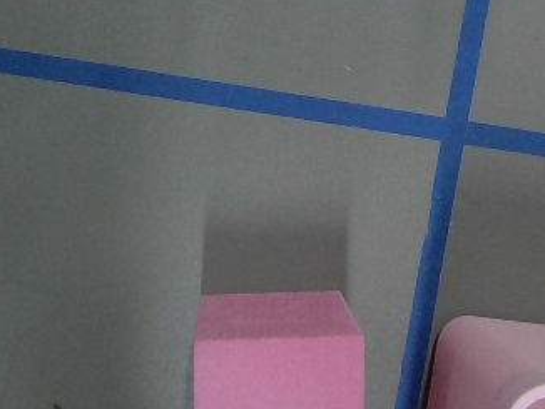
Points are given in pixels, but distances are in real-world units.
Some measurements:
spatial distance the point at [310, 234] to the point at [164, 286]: 0.07 meters
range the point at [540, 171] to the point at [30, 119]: 0.22 meters
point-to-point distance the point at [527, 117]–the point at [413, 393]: 0.13 meters
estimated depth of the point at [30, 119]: 0.33 meters
